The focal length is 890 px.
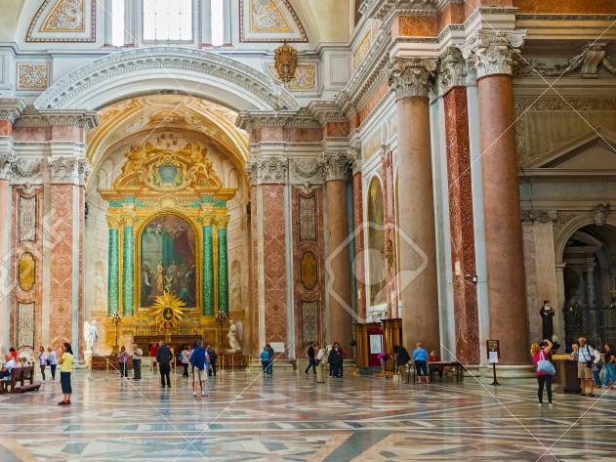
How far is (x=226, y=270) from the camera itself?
129ft

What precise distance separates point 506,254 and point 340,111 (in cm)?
1321

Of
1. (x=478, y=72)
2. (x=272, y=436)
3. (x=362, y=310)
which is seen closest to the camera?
(x=272, y=436)

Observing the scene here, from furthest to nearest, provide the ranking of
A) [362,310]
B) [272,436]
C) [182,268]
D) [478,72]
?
[182,268], [362,310], [478,72], [272,436]

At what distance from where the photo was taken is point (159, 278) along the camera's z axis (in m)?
38.7

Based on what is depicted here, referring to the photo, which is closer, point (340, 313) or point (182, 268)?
point (340, 313)

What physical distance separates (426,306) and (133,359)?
9844 mm

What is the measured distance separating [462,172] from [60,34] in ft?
54.3

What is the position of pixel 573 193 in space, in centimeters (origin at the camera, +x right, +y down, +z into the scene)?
(547, -78, 1941)

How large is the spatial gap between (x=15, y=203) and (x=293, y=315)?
979 cm

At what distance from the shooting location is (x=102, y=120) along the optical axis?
34262 millimetres

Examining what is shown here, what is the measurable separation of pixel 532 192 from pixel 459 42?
353 cm

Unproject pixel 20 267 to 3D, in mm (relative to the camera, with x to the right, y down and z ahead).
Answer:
(-9281, 1166, 27691)

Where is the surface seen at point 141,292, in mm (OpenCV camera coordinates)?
(-7340, 2706, 38388)

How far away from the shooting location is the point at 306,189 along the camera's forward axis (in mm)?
29569

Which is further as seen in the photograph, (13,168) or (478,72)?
(13,168)

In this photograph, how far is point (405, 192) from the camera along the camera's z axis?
64.3 feet

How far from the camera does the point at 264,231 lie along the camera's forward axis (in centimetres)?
2927

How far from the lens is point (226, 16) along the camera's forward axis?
99.8 feet

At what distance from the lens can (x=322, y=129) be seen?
29.5 m

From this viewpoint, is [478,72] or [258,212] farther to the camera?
[258,212]

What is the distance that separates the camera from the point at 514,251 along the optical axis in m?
16.6

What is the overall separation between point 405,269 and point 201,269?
1984 cm
